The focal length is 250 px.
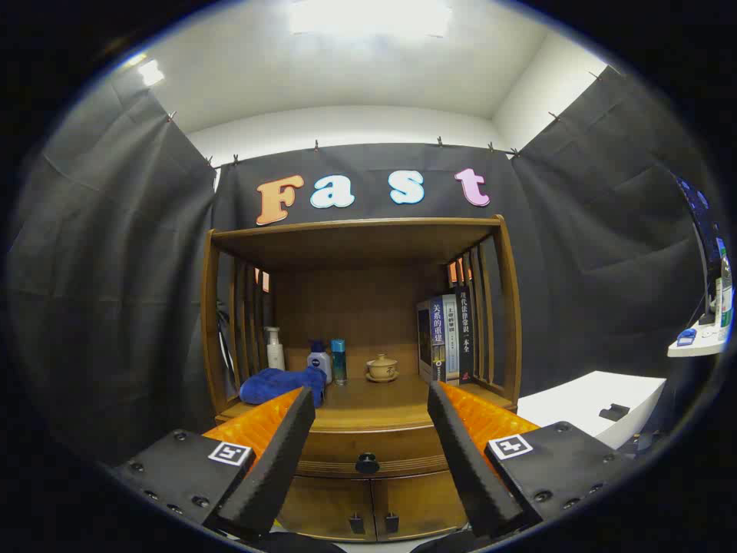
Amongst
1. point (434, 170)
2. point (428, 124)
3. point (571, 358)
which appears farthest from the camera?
point (428, 124)

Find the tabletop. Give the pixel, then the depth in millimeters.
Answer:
[371, 400], 480 millimeters

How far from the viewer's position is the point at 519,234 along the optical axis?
4.129 ft

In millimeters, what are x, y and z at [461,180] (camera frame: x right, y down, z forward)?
(562, -681, 1362)

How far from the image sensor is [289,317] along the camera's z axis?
73.0cm

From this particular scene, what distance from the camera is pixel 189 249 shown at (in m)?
1.044

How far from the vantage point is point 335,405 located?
449mm

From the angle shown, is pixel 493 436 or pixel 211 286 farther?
pixel 211 286

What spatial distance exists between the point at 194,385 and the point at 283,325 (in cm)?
67.2

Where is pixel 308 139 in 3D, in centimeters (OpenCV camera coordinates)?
(-47.3, -124.6, 166.7)

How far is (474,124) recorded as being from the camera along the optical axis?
1.790 metres

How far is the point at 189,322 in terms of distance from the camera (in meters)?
0.938

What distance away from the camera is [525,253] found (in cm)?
122.3

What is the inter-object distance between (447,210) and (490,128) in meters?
1.491

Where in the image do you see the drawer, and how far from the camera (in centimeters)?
(367, 449), 31.5 centimeters

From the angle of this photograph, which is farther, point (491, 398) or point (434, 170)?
point (434, 170)

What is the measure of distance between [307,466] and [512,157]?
86.06 inches

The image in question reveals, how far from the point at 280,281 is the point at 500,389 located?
686 mm

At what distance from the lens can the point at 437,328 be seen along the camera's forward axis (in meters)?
0.552
